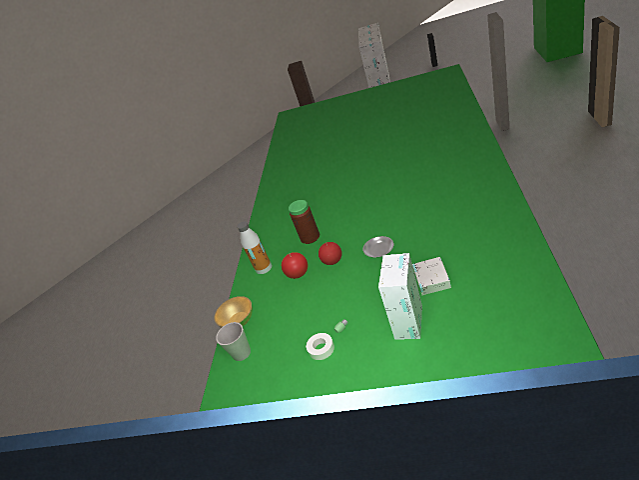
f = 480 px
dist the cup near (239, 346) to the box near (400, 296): 0.41 m
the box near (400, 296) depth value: 0.99 m
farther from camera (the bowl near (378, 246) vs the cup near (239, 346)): the bowl
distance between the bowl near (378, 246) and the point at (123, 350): 1.74 m
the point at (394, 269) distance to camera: 1.01 m
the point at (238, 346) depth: 1.13 m
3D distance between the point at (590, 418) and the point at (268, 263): 1.02 m
